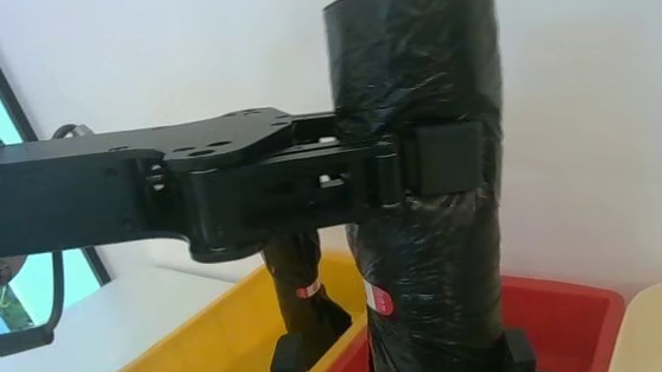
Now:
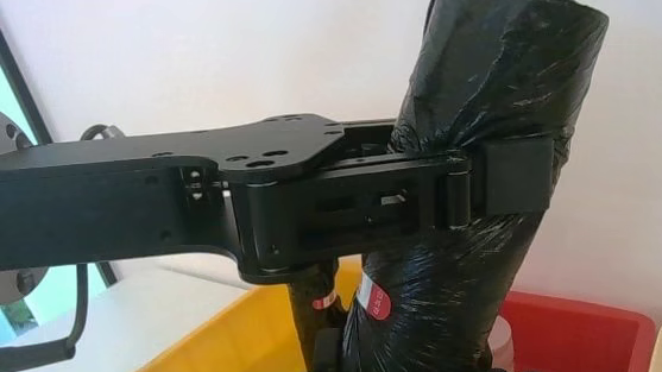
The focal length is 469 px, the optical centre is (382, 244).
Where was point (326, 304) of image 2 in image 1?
[310, 293]
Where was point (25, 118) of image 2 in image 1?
[9, 119]
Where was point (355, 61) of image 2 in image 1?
hidden
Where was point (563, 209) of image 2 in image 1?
[536, 193]
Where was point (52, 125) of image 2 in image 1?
[37, 126]
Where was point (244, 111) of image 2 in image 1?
[224, 106]
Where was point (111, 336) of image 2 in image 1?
[104, 333]
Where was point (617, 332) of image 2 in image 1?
[589, 309]
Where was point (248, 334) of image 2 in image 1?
[237, 325]
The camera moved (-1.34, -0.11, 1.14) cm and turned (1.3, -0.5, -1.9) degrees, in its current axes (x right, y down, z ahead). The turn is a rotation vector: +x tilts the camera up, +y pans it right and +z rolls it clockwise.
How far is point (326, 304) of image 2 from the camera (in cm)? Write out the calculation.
In image 1: (310, 293)
Lens distortion: small
With the camera's turn undone = (310, 293) rotated by (-1.3, 0.5, 1.9) degrees = (312, 301)
Parallax in x = 312 - 326 = -14 px
Pixels from centre = 312 - 382 = -70 px
Depth = (focal length · move right - pixels from centre · move ahead) / parallax = (469 · (-1.34) - (-70) · 1.14) / (-14) = (-628.46 - (-79.8)) / (-14) = -548.66 / (-14) = 39.2 cm
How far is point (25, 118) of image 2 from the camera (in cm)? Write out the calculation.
In image 1: (9, 119)
Lens distortion: small
With the camera's turn undone = (9, 119) rotated by (-1.3, 0.5, 1.9) degrees = (22, 119)
Parallax in x = 22 - 25 = -3 px, too small to triangulate
Depth by eye ≈ 74.3 cm
